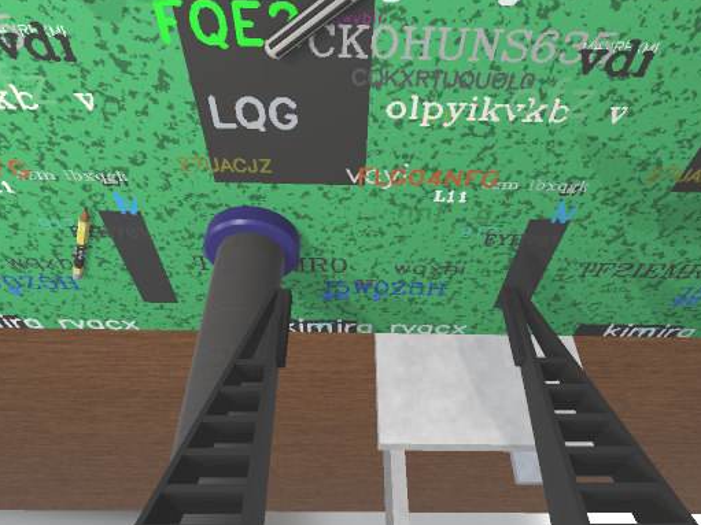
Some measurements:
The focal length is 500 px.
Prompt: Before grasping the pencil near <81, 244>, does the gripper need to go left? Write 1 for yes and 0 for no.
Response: 1

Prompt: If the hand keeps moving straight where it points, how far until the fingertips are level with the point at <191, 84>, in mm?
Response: 243

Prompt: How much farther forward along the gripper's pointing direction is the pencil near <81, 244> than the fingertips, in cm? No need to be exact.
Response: 24

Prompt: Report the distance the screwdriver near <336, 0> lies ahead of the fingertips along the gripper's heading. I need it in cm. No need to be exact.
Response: 23

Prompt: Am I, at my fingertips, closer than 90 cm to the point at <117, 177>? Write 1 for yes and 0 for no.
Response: 1

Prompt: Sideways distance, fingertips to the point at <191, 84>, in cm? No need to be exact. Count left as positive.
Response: 13

